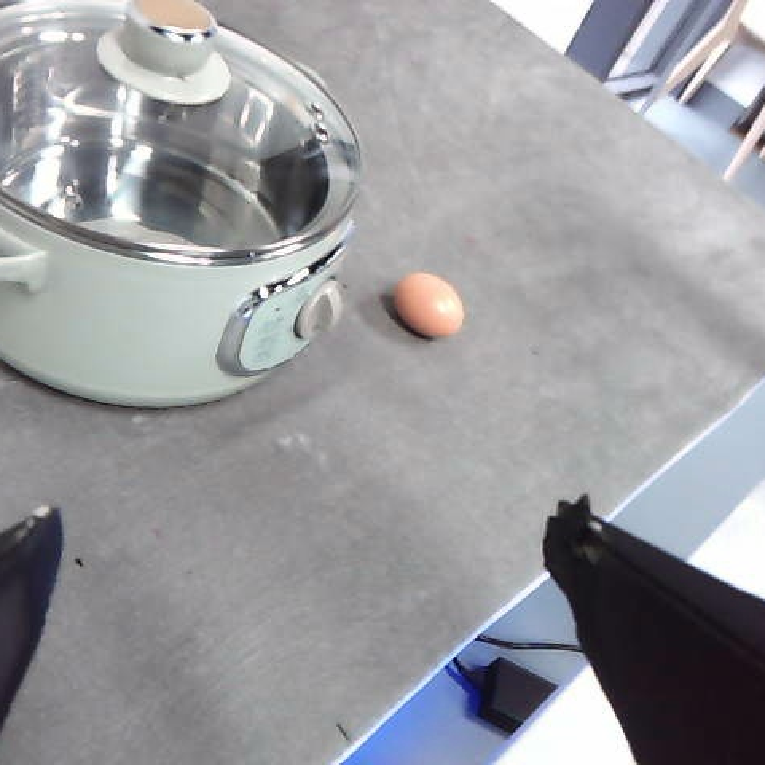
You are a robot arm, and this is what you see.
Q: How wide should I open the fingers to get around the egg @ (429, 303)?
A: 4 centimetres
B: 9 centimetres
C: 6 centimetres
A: C
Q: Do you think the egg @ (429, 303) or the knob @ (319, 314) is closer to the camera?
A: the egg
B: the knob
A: B
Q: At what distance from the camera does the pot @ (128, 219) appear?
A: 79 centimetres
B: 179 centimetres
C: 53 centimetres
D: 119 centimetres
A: C
